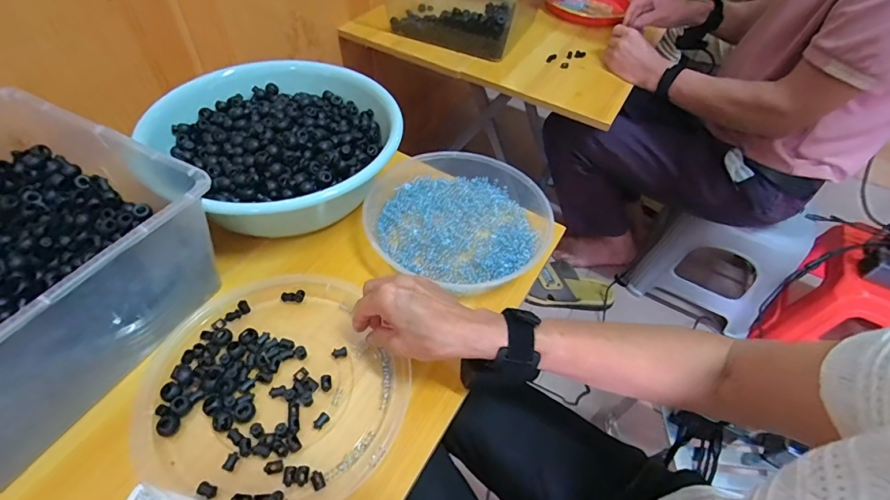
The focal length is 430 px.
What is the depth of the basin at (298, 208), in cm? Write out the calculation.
Edges: (131, 135), (403, 135)
Physical size ≈ 35.5 cm
Apparent size = 403 - 131 = 272 px
Distance from the camera = focal length · physical size / apparent size = 430 · 35.5 / 272 = 56.1 cm
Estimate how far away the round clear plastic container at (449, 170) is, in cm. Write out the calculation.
Edges: (361, 222), (555, 222)
Physical size ≈ 24.6 cm
Apparent size = 555 - 361 = 194 px
Distance from the camera = focal length · physical size / apparent size = 430 · 24.6 / 194 = 54.5 cm
